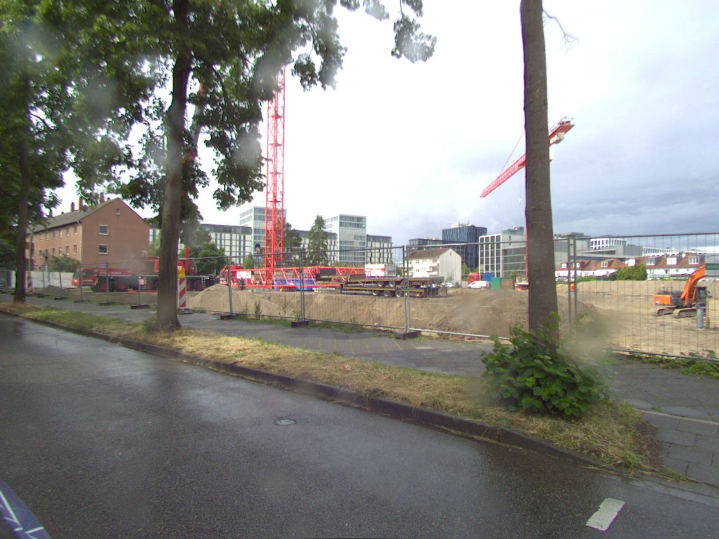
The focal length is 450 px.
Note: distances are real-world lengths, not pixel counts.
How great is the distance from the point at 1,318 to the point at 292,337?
42.8 feet

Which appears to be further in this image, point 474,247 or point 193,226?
point 193,226

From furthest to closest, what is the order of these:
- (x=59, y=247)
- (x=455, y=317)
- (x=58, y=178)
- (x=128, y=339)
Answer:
1. (x=59, y=247)
2. (x=455, y=317)
3. (x=58, y=178)
4. (x=128, y=339)

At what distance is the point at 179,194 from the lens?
34.3ft

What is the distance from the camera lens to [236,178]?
1093 cm

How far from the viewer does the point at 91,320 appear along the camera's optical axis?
13.8 m

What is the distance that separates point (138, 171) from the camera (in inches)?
457

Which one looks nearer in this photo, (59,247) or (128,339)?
(128,339)

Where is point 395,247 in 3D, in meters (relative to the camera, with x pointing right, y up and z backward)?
(0.79, 0.48, -10.02)

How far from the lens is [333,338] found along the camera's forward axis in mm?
9812

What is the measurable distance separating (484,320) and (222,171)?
24577mm

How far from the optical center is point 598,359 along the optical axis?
21.9m

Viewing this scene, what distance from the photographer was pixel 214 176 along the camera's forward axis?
12.9 metres

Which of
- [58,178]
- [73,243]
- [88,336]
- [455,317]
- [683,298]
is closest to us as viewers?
[88,336]

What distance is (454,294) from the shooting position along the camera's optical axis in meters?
46.9

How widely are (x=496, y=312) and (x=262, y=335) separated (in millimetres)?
24393

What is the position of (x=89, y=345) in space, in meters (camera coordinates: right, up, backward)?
(-5.94, -1.63, -9.80)

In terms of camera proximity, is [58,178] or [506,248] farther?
[58,178]

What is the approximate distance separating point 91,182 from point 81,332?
10.6 m

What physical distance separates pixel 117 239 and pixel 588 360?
6436cm

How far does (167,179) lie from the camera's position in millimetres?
10275

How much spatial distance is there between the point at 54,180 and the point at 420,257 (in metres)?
20.5

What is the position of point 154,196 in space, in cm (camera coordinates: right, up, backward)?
(-565, 195, -1229)
